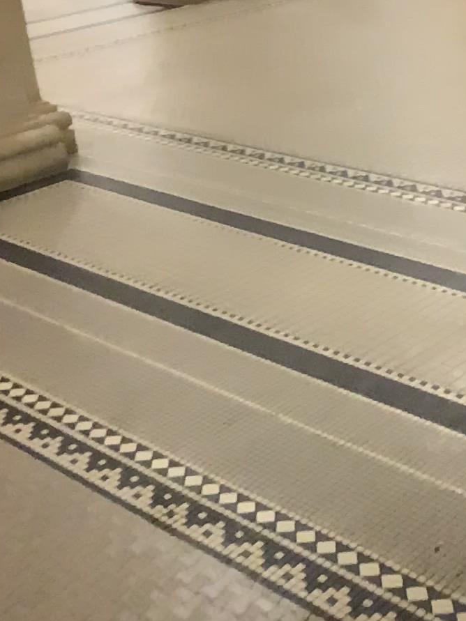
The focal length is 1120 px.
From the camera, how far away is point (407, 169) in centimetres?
459

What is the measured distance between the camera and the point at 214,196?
14.8 ft

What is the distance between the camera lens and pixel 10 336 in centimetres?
351

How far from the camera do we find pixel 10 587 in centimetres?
238

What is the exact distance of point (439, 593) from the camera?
2216 millimetres

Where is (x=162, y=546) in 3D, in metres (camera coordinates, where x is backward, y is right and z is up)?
(-2.47, -0.15, -0.51)

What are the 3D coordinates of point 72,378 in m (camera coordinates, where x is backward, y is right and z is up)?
(-3.22, -0.45, -0.19)

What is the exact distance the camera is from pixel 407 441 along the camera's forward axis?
9.03ft

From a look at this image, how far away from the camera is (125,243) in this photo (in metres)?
4.16

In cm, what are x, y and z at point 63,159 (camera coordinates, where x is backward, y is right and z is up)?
(-505, -75, 67)

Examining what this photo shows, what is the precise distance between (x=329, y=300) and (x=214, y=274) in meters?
0.47

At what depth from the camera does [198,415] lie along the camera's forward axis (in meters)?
2.97

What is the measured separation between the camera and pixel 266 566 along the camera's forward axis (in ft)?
7.75
